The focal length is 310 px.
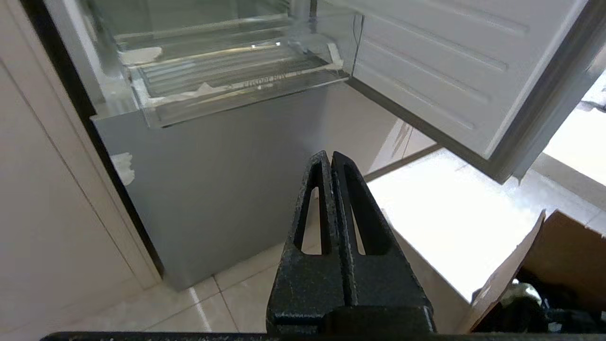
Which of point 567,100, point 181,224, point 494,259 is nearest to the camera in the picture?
point 567,100

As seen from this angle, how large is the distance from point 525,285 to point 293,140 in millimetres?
899

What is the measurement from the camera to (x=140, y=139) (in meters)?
0.688

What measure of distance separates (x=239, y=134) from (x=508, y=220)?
4.276 ft

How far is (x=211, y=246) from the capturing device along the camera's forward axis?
1045mm

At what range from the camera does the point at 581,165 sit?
50.7 cm

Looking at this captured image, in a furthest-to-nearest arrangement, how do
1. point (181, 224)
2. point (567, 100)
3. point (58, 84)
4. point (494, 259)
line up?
1. point (494, 259)
2. point (181, 224)
3. point (58, 84)
4. point (567, 100)

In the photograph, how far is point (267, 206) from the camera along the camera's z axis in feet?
3.563

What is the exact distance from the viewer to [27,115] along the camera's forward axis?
0.615 metres

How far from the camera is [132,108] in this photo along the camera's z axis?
2.110 feet

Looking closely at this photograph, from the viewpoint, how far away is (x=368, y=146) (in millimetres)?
1278

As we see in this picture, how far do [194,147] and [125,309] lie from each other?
27.43 inches

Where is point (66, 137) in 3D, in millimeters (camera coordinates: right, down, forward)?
(-530, -73, 679)

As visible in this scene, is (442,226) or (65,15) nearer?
(65,15)

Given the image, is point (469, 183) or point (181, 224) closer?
point (181, 224)

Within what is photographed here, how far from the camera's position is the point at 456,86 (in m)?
0.513

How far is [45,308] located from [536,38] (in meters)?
1.323

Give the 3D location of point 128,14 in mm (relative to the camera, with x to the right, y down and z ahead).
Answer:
(-368, -325, 637)

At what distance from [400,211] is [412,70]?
0.978 meters

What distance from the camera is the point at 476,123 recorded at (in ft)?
1.668

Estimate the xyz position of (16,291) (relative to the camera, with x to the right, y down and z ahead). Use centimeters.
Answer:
(-77.7, 32.9, 82.4)

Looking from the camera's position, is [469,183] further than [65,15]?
Yes

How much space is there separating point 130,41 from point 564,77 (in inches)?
30.37
